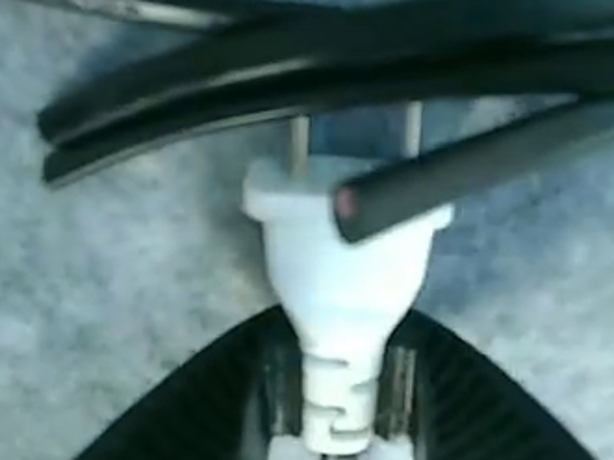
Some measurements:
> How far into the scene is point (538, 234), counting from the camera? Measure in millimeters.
112 millimetres.
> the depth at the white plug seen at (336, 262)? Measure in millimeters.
102 millimetres.
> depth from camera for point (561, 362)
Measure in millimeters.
124 millimetres.
